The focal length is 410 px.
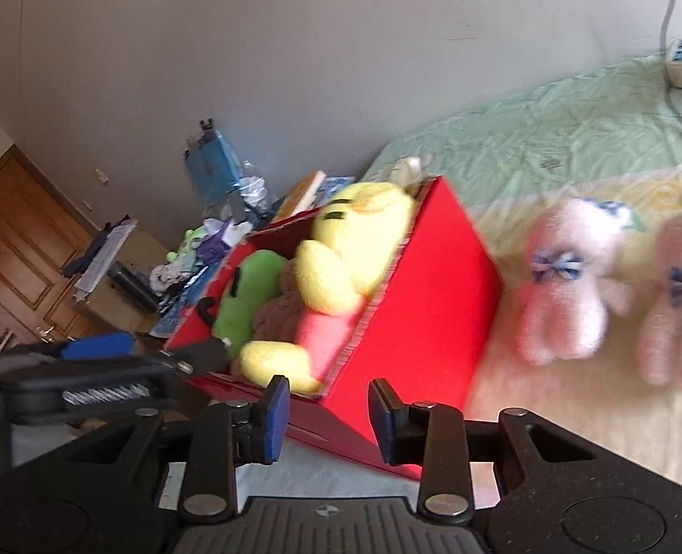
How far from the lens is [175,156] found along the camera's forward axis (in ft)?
4.120

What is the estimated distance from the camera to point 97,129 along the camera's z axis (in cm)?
137.0

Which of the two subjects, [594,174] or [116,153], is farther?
[116,153]

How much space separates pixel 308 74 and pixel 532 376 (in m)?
0.740

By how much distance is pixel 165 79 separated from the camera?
977 millimetres

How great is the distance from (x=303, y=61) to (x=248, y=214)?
0.419 meters

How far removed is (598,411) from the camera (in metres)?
0.220

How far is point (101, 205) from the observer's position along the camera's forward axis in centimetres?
201.6

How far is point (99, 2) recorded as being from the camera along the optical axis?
80.8 cm

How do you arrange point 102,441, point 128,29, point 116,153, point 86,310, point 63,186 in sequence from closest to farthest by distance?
1. point 102,441
2. point 128,29
3. point 86,310
4. point 116,153
5. point 63,186

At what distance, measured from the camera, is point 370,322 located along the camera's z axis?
0.767 feet

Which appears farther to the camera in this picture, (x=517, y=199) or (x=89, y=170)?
(x=89, y=170)

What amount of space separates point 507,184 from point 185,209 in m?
1.338

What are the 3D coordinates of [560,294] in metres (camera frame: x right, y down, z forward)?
(0.152, 0.011, 0.255)

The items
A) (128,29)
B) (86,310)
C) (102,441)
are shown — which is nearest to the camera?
(102,441)

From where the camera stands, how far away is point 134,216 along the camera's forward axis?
1885mm

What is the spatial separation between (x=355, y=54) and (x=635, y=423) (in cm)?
73.1

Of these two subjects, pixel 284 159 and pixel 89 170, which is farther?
pixel 89 170

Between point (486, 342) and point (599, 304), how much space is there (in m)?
0.109

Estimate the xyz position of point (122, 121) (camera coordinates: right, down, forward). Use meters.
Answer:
(-0.773, -0.557, 1.242)

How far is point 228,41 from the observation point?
78.9 cm

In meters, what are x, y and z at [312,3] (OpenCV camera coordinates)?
(-0.049, -0.507, 0.638)

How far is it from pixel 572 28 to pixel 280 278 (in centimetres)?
55.9
